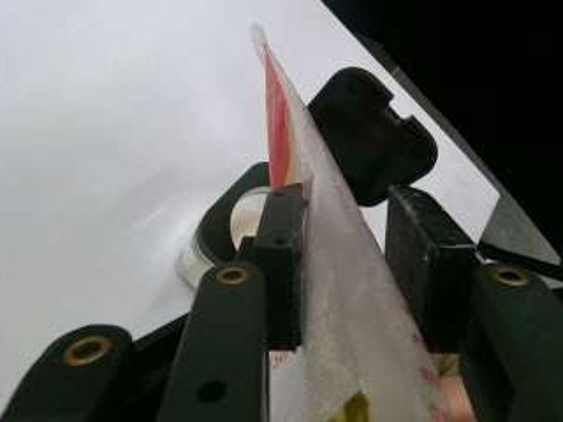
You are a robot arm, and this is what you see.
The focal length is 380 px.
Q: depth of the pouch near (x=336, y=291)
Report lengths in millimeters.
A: 82 millimeters
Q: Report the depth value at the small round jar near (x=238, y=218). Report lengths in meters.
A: 0.220 meters
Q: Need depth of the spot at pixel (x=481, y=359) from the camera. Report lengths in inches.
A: 2.9 inches
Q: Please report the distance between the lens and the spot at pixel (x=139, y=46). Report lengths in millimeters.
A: 327 millimeters
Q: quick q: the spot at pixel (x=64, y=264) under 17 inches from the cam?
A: Yes
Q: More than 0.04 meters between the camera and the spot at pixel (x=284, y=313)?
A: Yes
